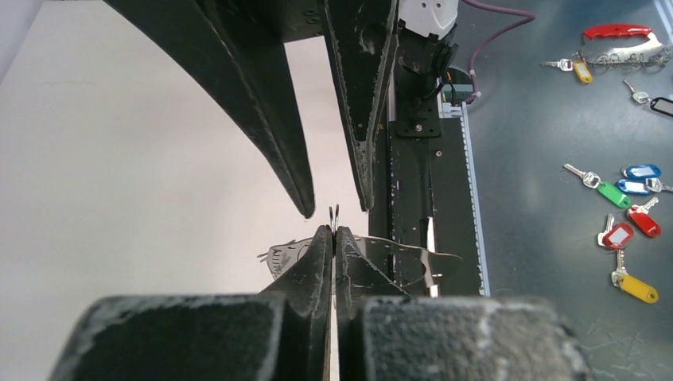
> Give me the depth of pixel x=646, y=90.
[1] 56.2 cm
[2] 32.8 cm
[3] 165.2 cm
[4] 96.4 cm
[1]
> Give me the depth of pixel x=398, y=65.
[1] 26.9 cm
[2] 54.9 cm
[2]
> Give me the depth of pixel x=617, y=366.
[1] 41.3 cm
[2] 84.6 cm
[1]
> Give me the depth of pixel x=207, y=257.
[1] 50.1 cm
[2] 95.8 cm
[1]
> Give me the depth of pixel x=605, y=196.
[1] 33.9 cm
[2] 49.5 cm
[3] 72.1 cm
[2]
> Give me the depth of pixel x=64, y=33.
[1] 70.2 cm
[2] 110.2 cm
[1]
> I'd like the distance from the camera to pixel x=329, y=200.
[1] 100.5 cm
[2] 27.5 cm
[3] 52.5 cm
[3]
